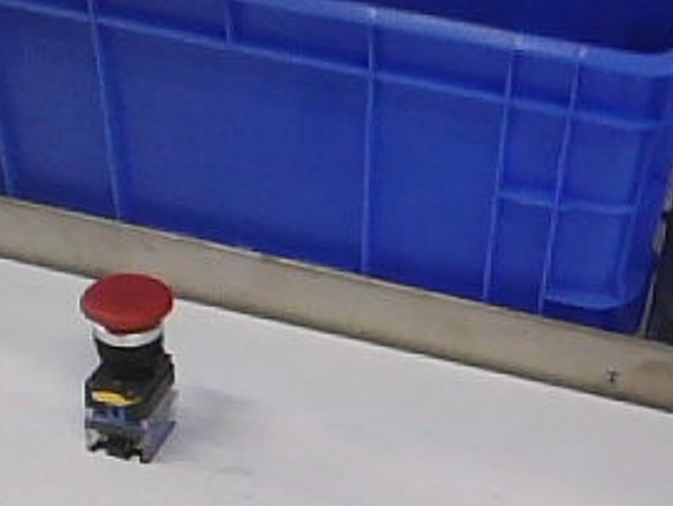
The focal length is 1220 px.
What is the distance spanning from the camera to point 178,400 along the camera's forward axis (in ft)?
1.862

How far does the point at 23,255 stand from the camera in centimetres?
66.5

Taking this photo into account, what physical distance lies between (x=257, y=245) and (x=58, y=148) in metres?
0.115

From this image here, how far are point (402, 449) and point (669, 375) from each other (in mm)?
124

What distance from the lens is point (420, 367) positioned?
591 mm

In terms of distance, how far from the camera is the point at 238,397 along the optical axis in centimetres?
57.5

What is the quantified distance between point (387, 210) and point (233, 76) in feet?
0.300

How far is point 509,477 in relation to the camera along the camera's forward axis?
0.530 metres

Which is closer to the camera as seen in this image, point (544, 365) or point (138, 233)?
point (544, 365)

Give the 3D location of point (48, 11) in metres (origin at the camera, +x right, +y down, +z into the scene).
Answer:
(-0.132, -0.111, 0.578)

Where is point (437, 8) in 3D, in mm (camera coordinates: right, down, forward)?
(65, -157, 790)

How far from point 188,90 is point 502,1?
0.281m

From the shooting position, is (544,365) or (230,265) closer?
(544,365)

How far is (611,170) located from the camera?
50.7cm

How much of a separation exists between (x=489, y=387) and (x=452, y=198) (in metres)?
0.095

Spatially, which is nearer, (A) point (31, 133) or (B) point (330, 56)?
(B) point (330, 56)

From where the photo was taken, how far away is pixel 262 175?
575mm

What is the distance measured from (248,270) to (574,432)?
0.178m

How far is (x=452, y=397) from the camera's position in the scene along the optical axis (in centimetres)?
57.0

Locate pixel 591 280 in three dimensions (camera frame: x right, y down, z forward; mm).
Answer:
(114, 12, 538)

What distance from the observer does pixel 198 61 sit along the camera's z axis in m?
0.557
